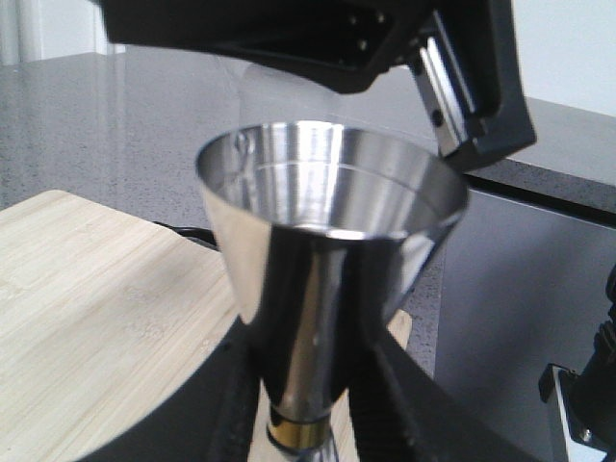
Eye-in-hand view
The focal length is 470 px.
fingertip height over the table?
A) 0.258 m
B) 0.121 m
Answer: B
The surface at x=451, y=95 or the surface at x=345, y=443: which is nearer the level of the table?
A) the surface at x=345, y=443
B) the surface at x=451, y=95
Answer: A
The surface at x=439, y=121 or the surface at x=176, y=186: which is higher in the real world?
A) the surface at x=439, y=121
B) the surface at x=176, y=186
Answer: A
